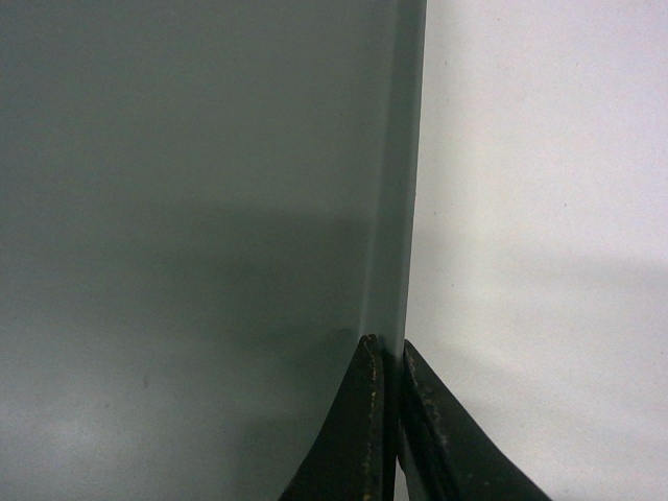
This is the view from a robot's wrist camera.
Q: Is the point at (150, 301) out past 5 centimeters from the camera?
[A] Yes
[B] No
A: [A] Yes
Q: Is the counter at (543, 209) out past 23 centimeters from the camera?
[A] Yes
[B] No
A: [B] No
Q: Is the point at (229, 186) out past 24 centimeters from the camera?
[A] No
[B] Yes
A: [A] No
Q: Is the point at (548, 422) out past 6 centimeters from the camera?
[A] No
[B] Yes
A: [B] Yes
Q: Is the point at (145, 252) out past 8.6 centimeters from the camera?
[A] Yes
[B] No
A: [A] Yes
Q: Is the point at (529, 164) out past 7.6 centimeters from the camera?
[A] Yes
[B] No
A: [A] Yes
